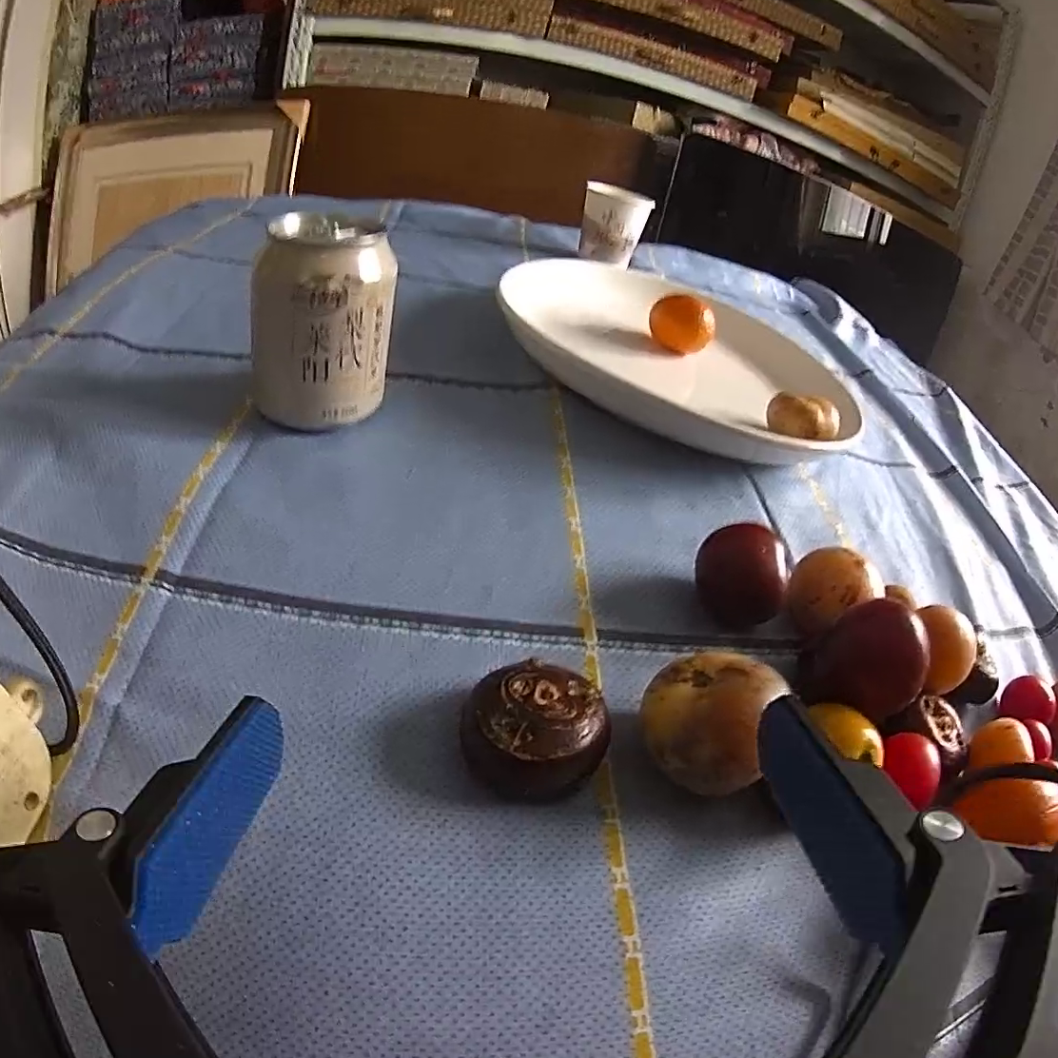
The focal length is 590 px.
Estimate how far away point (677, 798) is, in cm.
15.9
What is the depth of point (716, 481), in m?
0.294
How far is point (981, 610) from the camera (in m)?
0.268
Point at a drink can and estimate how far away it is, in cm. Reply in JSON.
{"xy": [323, 276], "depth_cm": 20.6}
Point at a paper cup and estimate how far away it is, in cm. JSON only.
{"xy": [614, 225], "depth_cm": 52.3}
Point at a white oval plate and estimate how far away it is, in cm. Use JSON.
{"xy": [577, 315], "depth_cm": 40.4}
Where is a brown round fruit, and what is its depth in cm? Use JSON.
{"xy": [741, 563], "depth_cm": 20.6}
